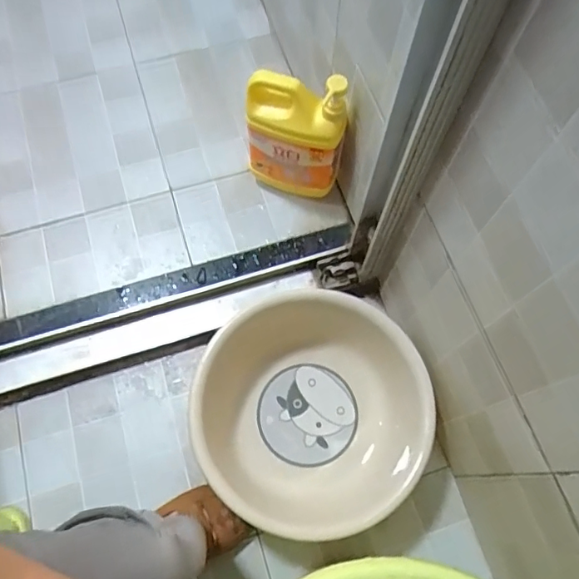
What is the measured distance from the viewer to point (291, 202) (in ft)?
2.911

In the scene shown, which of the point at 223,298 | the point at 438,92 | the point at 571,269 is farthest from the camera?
the point at 223,298

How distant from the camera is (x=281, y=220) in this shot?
888 millimetres

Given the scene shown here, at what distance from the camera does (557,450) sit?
456 mm

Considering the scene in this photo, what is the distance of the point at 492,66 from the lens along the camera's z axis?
1.299ft

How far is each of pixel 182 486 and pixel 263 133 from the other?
20.64 inches

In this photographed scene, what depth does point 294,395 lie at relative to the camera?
77.5 cm

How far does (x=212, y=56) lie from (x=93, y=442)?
2.291ft

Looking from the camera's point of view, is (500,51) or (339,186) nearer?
(500,51)

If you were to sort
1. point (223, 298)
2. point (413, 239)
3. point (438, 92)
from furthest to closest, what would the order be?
point (223, 298)
point (413, 239)
point (438, 92)

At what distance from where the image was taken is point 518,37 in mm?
360

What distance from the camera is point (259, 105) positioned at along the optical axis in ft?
2.353

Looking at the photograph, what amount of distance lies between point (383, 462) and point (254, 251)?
0.380 meters

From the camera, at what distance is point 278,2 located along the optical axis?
964 millimetres

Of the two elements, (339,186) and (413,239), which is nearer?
(413,239)

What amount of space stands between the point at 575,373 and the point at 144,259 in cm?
67.0

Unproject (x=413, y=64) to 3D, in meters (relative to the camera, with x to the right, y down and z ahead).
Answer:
(0.113, -0.206, 0.459)

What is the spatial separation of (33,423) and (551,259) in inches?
29.57

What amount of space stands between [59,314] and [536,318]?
685 mm

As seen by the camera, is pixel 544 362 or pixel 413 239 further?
pixel 413 239

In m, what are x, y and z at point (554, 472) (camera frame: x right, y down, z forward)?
(0.249, 0.172, 0.471)

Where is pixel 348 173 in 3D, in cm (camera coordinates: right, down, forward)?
(9.5, -18.8, 81.0)

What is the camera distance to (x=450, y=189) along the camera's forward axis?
0.514 meters
